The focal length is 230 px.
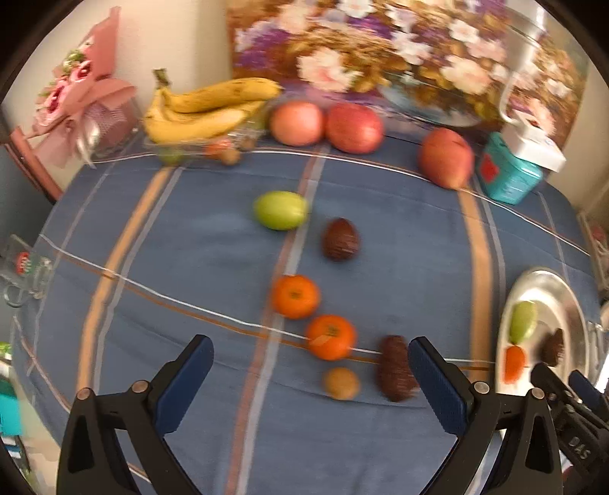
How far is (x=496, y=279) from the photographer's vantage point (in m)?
0.20

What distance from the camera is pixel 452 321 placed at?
185 millimetres

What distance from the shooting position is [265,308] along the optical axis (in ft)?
0.65

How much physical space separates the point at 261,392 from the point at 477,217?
11.93 inches

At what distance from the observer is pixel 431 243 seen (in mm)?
217

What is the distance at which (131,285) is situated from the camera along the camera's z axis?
0.21m

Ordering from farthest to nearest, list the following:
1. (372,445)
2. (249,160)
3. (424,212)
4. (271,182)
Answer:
(249,160), (271,182), (424,212), (372,445)

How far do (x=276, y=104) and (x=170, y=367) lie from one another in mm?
318

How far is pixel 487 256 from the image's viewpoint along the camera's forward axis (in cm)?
20.6

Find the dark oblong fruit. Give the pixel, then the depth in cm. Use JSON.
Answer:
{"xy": [394, 368], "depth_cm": 15.2}

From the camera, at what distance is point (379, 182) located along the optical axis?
253 millimetres

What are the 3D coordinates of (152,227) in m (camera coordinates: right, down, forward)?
(-0.190, -0.048, 0.238)

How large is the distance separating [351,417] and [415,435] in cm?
6.3

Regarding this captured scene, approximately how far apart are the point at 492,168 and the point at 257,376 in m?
0.38

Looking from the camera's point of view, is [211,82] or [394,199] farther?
[211,82]

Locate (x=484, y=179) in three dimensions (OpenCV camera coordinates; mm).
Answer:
(261, -130, 256)

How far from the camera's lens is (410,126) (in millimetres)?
278

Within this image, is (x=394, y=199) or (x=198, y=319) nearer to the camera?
(x=198, y=319)
